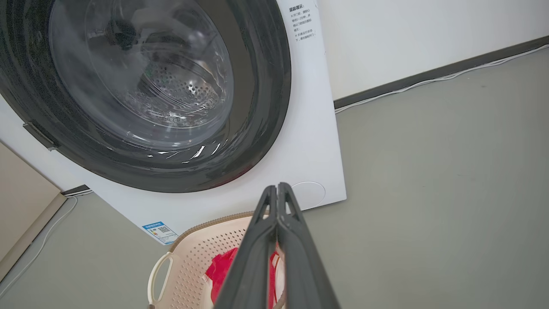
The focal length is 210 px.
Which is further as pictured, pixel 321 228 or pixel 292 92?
pixel 321 228

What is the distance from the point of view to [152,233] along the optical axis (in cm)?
65.3

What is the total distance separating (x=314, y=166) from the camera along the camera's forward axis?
522 millimetres

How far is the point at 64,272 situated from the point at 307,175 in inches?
40.95

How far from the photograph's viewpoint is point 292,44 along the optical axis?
0.35m

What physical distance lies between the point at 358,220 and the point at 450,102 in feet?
2.07

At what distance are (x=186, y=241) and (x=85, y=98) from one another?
0.38m

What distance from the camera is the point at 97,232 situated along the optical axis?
36.37 inches

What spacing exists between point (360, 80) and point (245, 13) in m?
0.76

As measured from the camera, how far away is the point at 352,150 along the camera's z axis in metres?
0.77

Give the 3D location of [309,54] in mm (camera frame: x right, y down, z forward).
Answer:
(59, -199, 359)

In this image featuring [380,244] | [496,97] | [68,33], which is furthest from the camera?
[496,97]

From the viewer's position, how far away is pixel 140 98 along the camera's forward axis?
0.43m

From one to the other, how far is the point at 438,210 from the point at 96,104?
0.80 meters

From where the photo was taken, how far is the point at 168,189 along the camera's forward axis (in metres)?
0.49

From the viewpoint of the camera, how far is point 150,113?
17.67 inches

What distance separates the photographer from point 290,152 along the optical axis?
491 millimetres

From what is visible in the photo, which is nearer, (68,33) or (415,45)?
(68,33)

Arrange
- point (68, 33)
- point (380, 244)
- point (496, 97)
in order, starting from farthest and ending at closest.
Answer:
1. point (496, 97)
2. point (380, 244)
3. point (68, 33)

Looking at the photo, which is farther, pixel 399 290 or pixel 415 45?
pixel 415 45

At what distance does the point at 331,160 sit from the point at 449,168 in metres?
0.36

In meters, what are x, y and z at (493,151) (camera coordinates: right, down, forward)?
(0.616, -0.054, 0.567)

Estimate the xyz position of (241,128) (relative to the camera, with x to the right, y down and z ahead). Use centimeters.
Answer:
(-6.8, -8.7, 43.4)
